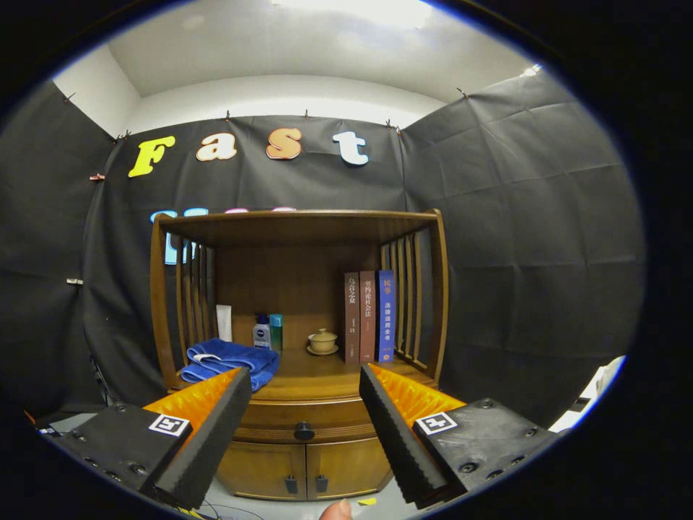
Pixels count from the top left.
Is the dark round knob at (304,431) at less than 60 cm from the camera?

Yep

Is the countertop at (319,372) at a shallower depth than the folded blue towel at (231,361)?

Nope

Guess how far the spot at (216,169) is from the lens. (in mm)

1058 mm from the camera.

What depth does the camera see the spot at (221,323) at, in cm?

Roughly 58.7 cm.

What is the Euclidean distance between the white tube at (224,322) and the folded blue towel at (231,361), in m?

0.222 m

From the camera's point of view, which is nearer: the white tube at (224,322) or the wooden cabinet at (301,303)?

The white tube.

